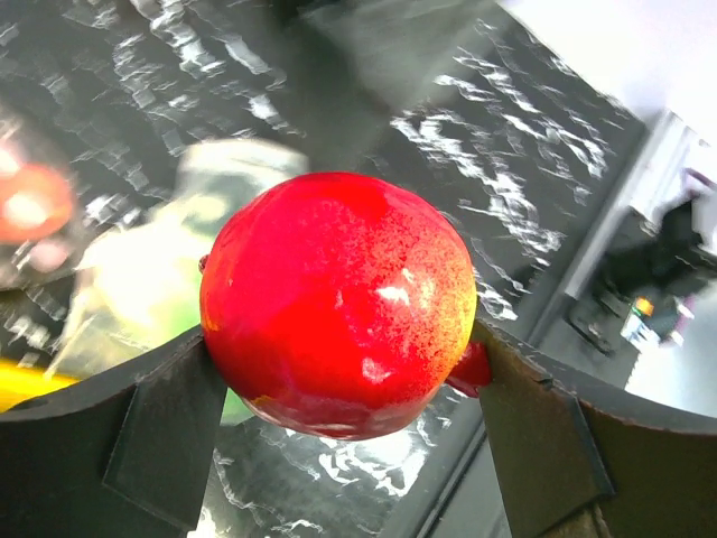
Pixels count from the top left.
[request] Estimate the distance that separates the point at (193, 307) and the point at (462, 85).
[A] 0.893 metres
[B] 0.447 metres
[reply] [B] 0.447 metres
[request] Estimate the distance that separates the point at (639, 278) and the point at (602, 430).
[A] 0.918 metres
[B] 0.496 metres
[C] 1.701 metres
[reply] [B] 0.496 metres
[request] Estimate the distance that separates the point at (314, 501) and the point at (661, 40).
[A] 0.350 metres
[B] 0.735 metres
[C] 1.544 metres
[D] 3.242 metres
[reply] [B] 0.735 metres
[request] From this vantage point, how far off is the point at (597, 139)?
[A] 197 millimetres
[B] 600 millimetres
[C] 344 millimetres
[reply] [B] 600 millimetres
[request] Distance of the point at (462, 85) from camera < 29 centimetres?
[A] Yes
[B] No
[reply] [B] No
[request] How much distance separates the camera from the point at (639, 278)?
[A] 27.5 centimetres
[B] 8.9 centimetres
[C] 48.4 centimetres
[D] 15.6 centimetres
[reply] [C] 48.4 centimetres
